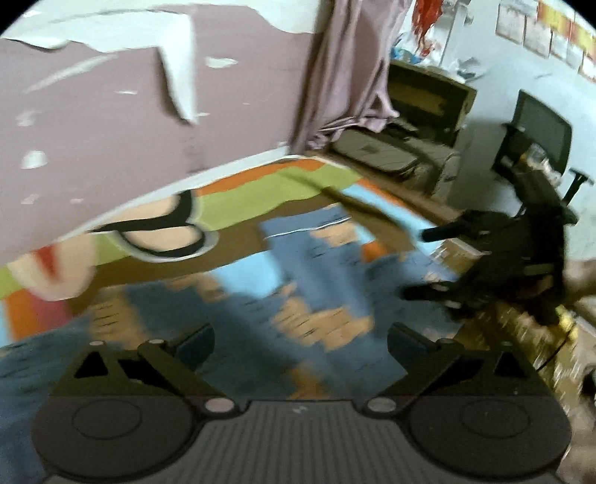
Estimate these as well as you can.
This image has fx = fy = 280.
### Does the blue pants located at (320, 268) lie farther from the camera than the bed located at (261, 194)?
no

### the camera and the surface at (322, 44) less than 9 inches apart?
no

### What is the distance between the blue pants located at (320, 268) and the bed located at (261, 194), measured point to point in inches?
around 6.8 inches

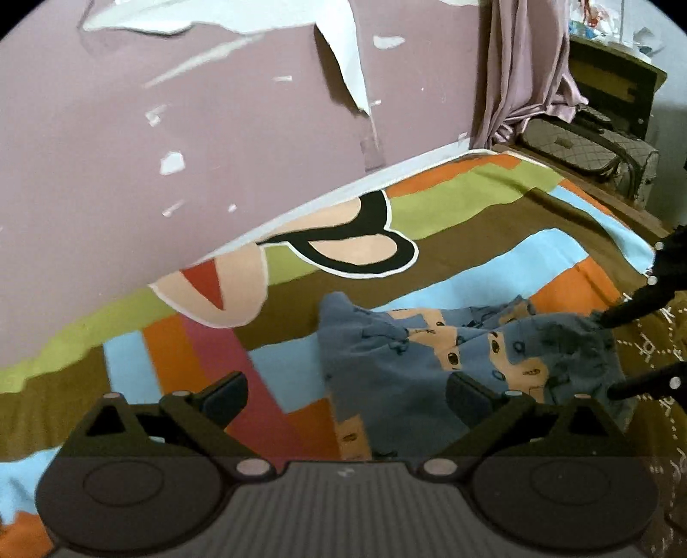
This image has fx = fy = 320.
### Does the bedspread located at (472, 254) lie farther from the camera than the curtain located at (523, 64)?
no

### the camera and the peeling mauve wall located at (171, 107) less than 7 inches apart?
no

### What is the distance between the folded blue pants located at (429, 365) and the bedspread located at (472, 254), measured point to point in inches?
around 7.6 inches

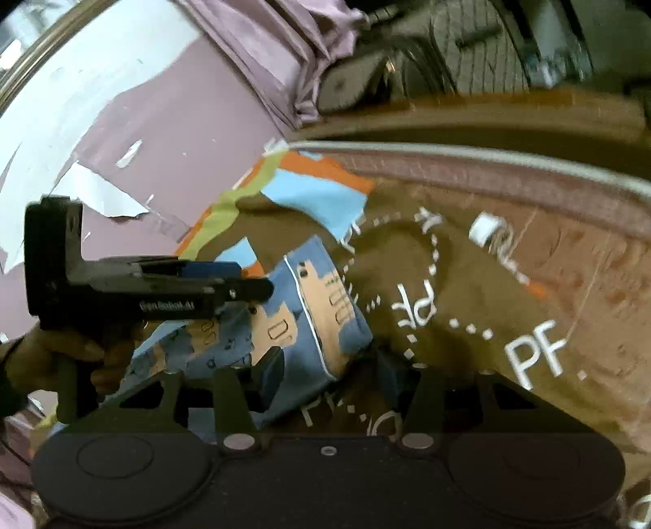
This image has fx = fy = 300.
### Does the brown bedspread located at (468, 285) lie farther from the camera than the pink wall located at (163, 143)?
no

### the camera and the surface at (145, 192) less than 30 inches apart?
yes

### What is the distance between the brown bedspread located at (468, 285) and the pink wall located at (163, 143), measured point to point in inches?
around 22.9 inches

